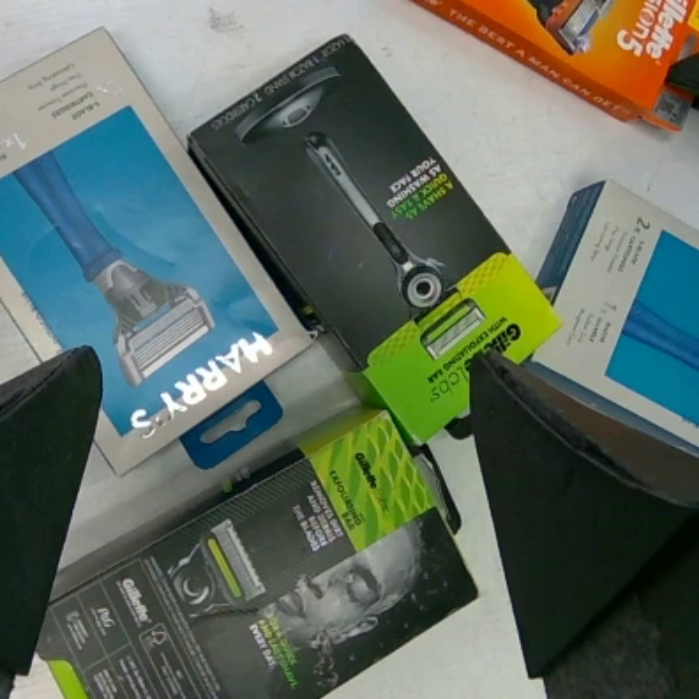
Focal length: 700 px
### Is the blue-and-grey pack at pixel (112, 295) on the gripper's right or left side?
left

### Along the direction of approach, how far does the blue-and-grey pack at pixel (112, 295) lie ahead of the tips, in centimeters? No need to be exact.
roughly 12cm

